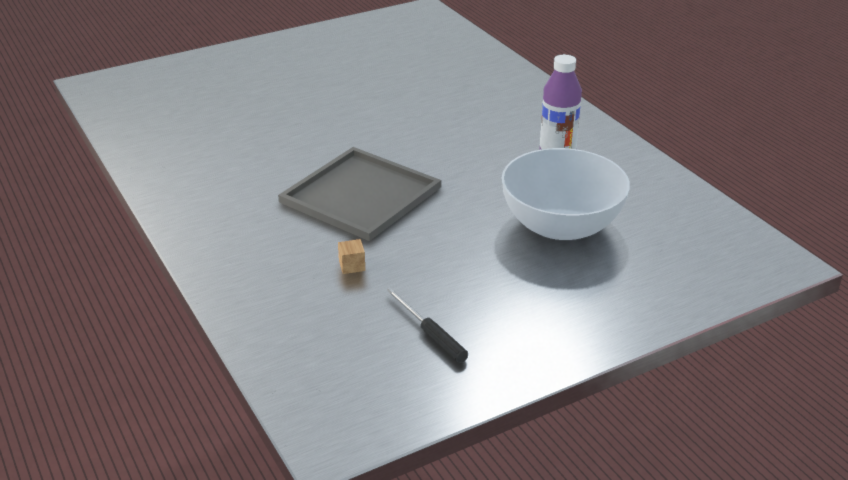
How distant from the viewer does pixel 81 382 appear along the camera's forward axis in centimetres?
236.5

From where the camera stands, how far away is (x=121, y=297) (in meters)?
2.616

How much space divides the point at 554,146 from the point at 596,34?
2489 mm

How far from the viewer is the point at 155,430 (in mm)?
2242

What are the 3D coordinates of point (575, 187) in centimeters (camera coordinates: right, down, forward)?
(20.8, -7.2, 144.7)

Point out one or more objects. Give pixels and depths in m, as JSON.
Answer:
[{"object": "bowl", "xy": [564, 192], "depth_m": 1.449}, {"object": "bottle", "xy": [561, 106], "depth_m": 1.487}]

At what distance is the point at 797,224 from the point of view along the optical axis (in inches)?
113.11

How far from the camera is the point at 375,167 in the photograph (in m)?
1.527

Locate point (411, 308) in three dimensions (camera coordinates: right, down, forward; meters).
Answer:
(-0.015, 0.081, 1.248)

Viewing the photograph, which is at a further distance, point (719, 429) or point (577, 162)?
point (719, 429)

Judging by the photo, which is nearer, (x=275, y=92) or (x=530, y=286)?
(x=530, y=286)

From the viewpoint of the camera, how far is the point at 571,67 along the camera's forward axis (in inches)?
57.80

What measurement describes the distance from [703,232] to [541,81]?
0.476 m

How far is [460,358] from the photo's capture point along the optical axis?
1176 mm

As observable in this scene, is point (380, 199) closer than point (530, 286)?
No

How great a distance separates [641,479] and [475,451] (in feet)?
1.117

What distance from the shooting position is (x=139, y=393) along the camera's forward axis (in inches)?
91.93

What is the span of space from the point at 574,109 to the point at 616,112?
196.0 centimetres
